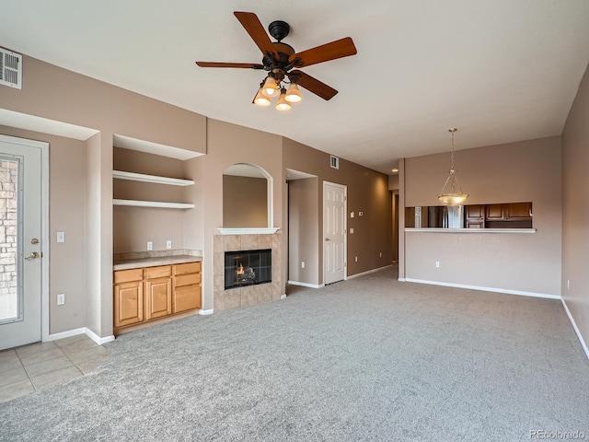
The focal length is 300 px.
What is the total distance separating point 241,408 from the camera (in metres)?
2.09

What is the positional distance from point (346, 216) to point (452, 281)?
256cm

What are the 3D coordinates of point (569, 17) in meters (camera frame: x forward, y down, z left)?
(2.25, -1.51, -2.03)

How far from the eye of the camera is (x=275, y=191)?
5.16 metres

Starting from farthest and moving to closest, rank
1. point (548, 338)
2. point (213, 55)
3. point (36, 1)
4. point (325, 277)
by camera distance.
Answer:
point (325, 277) → point (548, 338) → point (213, 55) → point (36, 1)

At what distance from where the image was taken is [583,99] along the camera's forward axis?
10.2ft

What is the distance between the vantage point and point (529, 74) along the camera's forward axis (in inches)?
122

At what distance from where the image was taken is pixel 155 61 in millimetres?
2895

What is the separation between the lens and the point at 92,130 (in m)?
3.28

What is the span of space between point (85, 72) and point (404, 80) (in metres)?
3.33

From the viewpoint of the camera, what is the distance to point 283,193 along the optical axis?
528 cm

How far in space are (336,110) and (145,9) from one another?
2493 millimetres

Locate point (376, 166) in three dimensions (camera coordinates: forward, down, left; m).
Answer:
(7.82, -1.41, -2.12)

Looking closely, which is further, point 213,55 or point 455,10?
point 213,55

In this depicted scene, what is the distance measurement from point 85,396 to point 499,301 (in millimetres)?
5612

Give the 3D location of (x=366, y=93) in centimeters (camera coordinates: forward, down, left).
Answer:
(356, -150, -85)

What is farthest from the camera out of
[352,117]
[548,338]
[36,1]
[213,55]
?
[352,117]

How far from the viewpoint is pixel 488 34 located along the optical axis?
97.0 inches

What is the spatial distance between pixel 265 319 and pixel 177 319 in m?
1.17

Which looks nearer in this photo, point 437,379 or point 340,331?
point 437,379

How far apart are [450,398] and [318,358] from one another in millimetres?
1113

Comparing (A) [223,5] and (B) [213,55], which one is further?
(B) [213,55]

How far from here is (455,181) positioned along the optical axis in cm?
621
